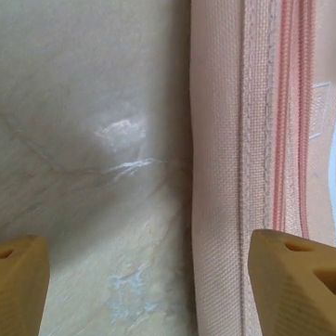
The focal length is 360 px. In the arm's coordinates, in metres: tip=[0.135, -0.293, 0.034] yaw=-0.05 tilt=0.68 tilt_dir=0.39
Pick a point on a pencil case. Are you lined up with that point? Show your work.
Pencil case: at (248, 127)
Spot straight below the gripper: (106, 218)
Error right in the picture ≈ 0.039 m
Error up in the picture ≈ 0.027 m
Picture right, in the arm's axes = (cos(yaw), sin(yaw)) = (cos(-0.05), sin(-0.05)) = (0.999, -0.050)
Picture up, in the arm's axes = (-sin(yaw), cos(yaw)) = (0.050, 0.999)
Move = error right × picture right + error up × picture up = 0.039 × (0.999, -0.050) + 0.027 × (0.050, 0.999) = (0.040, 0.025) m
Target = tip + move = (0.135, -0.293) + (0.040, 0.025) = (0.175, -0.268) m
Length of the move = √(0.040² + 0.025²) = 0.047 m
Lined up (within 0.02 m)? 0.047 ≥ 0.02, so no
